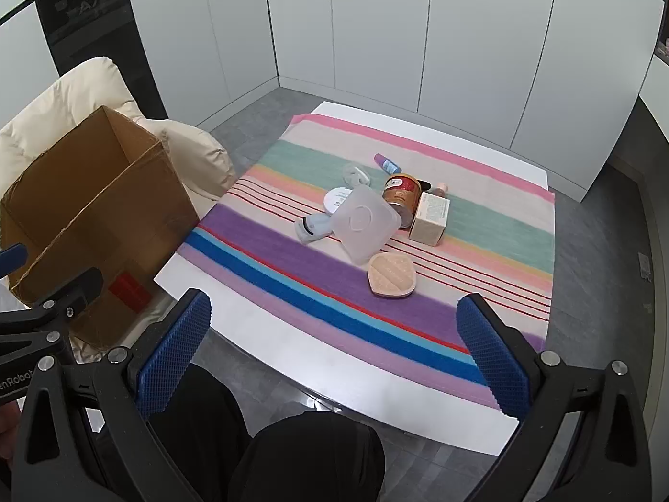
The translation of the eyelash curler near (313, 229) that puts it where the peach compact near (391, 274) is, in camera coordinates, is 103 millimeters right, 54 millimeters down and 56 millimeters back.
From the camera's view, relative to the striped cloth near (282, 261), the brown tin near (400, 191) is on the right.
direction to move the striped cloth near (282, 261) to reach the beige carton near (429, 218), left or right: right
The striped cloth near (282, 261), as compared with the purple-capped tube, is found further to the left in the image.
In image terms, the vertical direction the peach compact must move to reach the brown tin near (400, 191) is up.
